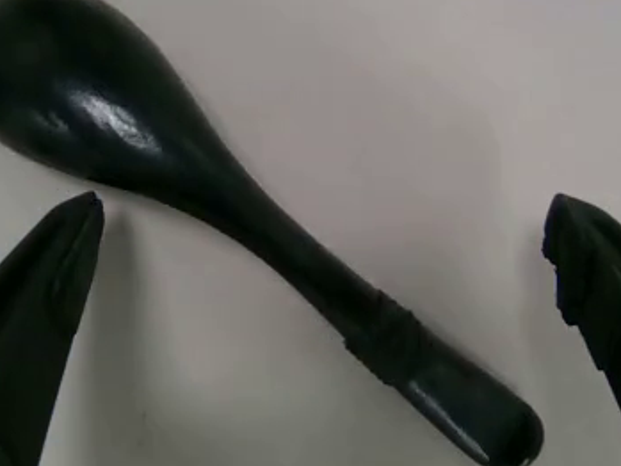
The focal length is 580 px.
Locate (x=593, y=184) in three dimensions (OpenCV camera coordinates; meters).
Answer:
(0.078, -0.013, 0.164)

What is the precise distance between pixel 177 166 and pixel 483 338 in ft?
0.293

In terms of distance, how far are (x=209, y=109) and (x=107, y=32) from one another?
0.032 m

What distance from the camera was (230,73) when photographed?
14.5 centimetres

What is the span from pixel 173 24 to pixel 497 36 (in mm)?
88

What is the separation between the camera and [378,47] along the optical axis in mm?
154

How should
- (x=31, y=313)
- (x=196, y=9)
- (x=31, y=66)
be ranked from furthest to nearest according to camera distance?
(x=196, y=9) > (x=31, y=66) > (x=31, y=313)

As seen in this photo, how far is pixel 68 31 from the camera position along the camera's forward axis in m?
0.117

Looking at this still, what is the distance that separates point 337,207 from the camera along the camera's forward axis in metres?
0.146

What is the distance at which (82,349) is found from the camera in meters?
0.131

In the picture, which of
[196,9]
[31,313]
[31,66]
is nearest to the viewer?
[31,313]

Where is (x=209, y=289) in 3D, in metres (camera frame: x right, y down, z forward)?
(-0.025, 0.014, 0.138)

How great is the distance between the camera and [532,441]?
0.454ft

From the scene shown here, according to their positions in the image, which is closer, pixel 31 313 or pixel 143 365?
pixel 31 313

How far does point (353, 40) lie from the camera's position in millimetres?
153

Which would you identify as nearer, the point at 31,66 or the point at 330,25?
the point at 31,66

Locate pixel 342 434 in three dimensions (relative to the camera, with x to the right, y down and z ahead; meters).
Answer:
(0.007, 0.049, 0.141)

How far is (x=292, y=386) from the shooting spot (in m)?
0.140

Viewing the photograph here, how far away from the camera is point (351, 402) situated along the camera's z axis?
0.466 ft

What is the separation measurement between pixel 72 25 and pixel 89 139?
0.082ft

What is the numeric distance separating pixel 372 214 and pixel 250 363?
48mm

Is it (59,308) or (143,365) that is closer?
(59,308)

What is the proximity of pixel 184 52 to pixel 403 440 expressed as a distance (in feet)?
0.362
